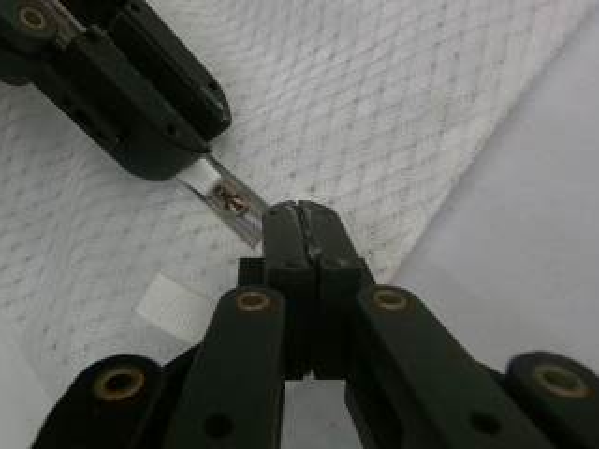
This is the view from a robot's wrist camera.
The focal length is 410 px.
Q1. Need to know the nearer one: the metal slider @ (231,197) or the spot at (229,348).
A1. That's the spot at (229,348).

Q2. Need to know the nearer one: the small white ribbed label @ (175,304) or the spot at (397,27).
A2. That's the small white ribbed label @ (175,304).

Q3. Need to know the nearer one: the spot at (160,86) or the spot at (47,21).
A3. That's the spot at (47,21).

